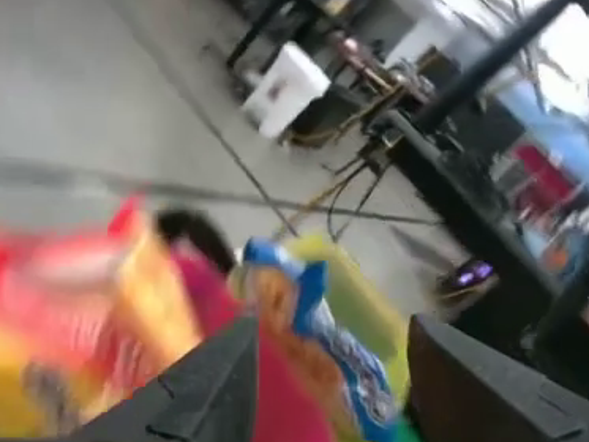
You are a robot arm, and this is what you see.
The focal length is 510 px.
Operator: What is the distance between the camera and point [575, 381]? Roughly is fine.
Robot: about 0.2 m
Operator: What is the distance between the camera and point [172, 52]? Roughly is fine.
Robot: about 3.6 m
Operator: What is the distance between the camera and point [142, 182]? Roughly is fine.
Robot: about 2.2 m
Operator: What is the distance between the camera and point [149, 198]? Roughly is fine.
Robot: about 2.1 m
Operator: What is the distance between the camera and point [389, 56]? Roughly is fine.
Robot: about 4.3 m
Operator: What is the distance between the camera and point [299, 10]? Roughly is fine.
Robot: about 4.2 m
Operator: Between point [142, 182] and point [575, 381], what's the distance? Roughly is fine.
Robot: about 2.1 m
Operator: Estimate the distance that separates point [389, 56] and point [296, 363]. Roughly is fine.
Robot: about 4.4 m
